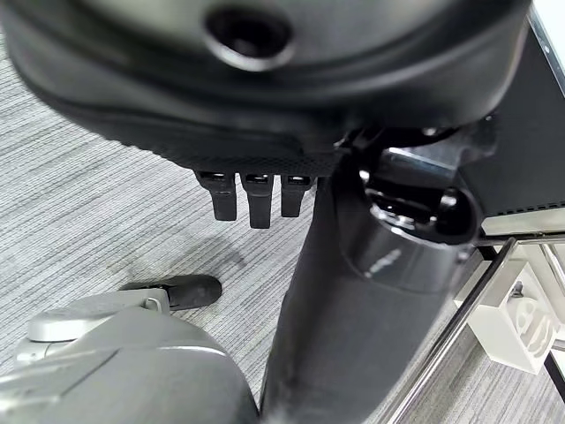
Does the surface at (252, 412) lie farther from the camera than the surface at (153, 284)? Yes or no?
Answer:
No.
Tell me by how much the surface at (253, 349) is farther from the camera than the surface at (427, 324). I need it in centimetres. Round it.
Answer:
About 54 centimeters.
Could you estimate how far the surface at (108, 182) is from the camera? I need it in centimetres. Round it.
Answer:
About 57 centimeters.
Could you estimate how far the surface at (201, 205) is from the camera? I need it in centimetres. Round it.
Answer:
About 62 centimeters.
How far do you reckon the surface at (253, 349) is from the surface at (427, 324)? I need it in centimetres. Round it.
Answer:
About 62 centimeters.
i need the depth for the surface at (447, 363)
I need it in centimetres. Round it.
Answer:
About 82 centimeters.
